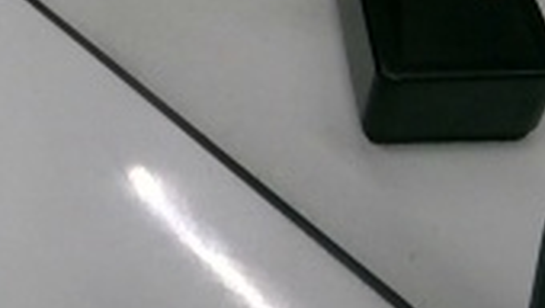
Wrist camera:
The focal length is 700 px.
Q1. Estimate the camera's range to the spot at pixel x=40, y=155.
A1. roughly 19.6 centimeters

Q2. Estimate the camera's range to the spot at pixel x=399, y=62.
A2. roughly 19.0 centimeters

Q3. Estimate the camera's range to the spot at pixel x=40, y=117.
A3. roughly 20.6 centimeters

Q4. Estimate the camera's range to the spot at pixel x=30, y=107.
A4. roughly 20.8 centimeters

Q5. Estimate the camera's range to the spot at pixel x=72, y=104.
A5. roughly 21.0 centimeters

